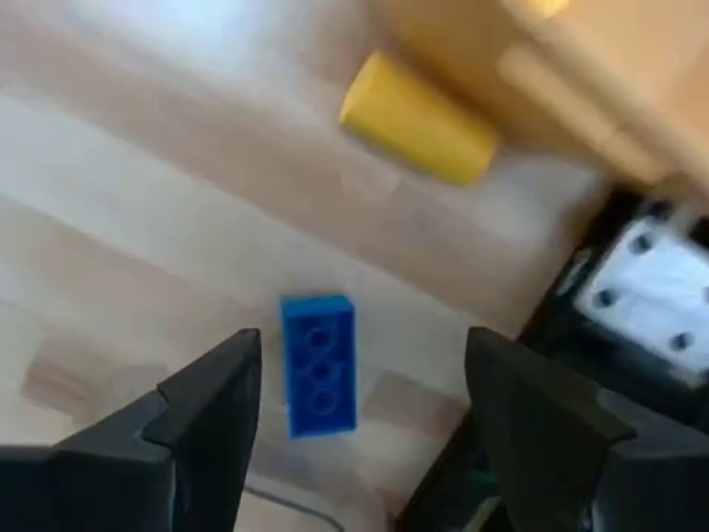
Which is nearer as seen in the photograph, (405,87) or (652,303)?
(405,87)

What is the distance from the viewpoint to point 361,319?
0.789ft

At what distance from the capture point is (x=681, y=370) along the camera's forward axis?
26.0cm

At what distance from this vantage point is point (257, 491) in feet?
0.850

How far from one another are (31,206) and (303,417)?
154 mm

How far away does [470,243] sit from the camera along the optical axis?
24.1 cm

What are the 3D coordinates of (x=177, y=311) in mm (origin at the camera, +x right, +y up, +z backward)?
(-83, -21, -218)

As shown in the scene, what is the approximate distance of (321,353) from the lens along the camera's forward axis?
8.66 inches

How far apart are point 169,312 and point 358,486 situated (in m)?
0.148

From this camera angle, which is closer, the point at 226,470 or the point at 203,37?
the point at 226,470

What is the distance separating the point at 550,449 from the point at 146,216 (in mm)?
182

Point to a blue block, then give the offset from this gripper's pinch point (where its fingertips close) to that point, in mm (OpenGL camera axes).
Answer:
(319, 364), offset (-18, -27, -114)

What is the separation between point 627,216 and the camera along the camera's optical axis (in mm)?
238

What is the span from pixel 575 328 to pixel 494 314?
38mm

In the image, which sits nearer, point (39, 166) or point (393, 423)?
point (39, 166)

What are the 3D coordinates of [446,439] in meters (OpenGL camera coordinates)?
(0.052, -0.099, -0.276)

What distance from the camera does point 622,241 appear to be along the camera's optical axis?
0.764 ft

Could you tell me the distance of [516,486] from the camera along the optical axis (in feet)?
0.278
